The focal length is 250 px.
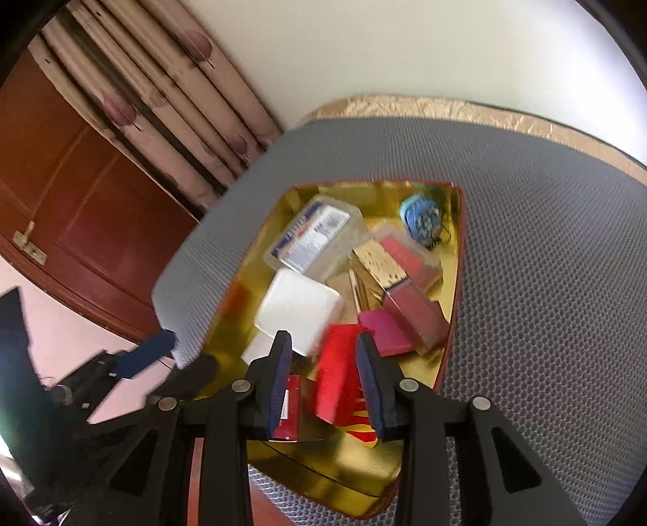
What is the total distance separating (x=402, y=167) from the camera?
26.8 cm

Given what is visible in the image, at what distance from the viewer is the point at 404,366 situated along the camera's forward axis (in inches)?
6.32

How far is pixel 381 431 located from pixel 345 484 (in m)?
0.12

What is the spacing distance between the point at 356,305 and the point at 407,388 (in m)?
0.11

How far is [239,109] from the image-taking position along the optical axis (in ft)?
1.97

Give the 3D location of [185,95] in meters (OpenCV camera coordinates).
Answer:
(-0.386, -0.508, 0.493)

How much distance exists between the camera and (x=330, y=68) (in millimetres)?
403

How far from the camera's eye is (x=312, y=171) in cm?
34.2

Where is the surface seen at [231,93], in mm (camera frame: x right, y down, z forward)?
(-264, -532, 556)

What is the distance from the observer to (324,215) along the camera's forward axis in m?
0.22

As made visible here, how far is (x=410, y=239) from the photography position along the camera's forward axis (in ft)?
0.63

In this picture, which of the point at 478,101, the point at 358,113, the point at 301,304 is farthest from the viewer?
the point at 358,113

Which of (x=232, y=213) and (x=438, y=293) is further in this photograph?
(x=232, y=213)

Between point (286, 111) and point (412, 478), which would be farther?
point (286, 111)

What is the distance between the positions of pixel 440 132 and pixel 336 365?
32.4cm

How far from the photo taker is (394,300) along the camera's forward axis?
14.3 centimetres

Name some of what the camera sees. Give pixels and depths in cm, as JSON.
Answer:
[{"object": "red box", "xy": [336, 376], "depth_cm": 13.4}]

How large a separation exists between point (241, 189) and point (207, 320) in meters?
0.25
